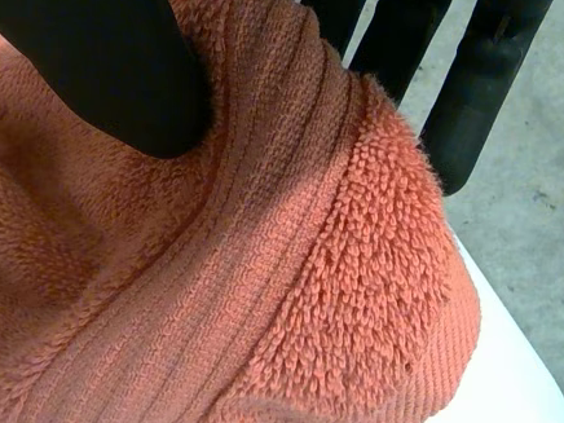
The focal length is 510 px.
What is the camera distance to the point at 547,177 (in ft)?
1.885

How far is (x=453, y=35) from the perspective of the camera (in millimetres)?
571

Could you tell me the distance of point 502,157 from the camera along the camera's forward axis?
58.6cm

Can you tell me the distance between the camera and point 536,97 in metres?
0.552

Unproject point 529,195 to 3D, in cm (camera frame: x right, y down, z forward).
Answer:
(28.7, -1.8, 58.7)

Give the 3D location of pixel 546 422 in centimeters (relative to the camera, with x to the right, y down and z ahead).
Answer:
(26.8, 21.3, 52.7)

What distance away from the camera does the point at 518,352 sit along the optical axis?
0.571m

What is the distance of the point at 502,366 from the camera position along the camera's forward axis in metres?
0.505

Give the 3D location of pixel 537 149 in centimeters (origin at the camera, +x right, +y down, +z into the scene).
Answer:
(28.8, -7.0, 56.9)

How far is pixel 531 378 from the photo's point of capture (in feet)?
1.837

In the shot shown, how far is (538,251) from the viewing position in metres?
0.604

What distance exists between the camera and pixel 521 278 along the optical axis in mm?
620
